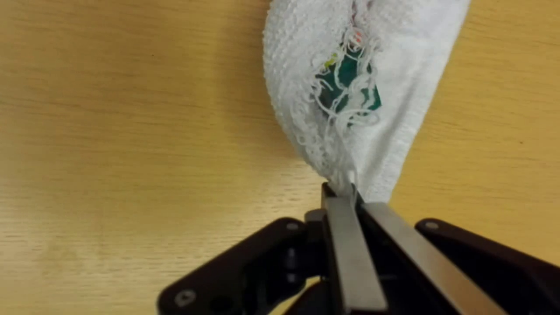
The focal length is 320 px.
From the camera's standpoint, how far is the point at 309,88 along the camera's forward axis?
140 millimetres

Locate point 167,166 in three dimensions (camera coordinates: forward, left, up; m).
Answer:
(0.230, 0.081, -0.005)

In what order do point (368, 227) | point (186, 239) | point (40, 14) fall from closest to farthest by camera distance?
point (368, 227) → point (40, 14) → point (186, 239)

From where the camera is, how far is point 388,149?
0.14 m

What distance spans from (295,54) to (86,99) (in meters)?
0.15

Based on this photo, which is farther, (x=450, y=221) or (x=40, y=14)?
(x=450, y=221)

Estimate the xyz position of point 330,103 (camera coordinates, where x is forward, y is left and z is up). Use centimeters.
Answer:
(13.9, -2.1, 2.4)

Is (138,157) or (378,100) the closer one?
(378,100)

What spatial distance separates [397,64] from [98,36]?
6.90 inches

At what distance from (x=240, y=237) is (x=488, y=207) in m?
0.22

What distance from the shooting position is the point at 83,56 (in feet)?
0.65

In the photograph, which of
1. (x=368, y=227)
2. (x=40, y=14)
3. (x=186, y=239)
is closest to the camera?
(x=368, y=227)

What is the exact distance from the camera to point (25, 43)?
19.2 cm

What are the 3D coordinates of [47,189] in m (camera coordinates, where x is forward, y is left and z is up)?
(0.222, 0.161, -0.021)

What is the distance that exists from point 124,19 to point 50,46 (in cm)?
4.8

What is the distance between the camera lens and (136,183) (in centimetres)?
23.1

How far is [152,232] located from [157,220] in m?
0.01

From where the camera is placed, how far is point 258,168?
0.795ft

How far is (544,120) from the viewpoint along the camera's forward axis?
26.9cm

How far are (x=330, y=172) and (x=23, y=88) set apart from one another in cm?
19.7

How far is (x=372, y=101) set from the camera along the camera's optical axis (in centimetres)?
13.7

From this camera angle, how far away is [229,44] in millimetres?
210

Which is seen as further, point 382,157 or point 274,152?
point 274,152
